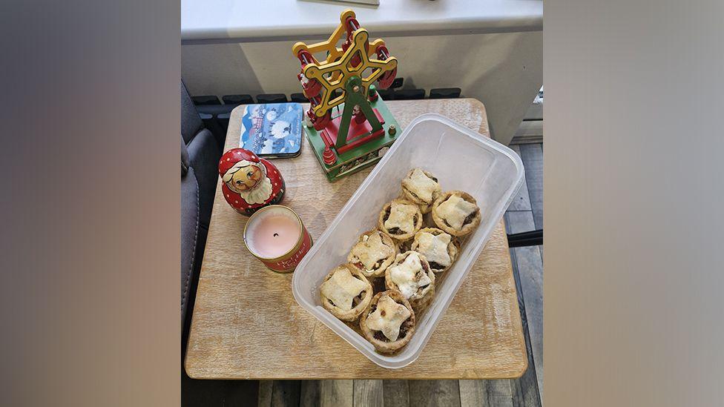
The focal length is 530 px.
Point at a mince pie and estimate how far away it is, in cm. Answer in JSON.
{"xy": [388, 322], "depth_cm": 53.1}
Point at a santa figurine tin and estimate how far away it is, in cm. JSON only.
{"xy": [249, 181], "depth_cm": 57.6}
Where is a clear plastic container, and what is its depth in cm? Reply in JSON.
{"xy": [383, 187], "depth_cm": 63.8}
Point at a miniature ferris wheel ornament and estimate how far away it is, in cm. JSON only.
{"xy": [346, 96], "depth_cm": 58.4}
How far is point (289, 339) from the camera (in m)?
0.57
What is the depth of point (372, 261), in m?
0.58
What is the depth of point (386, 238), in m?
0.59
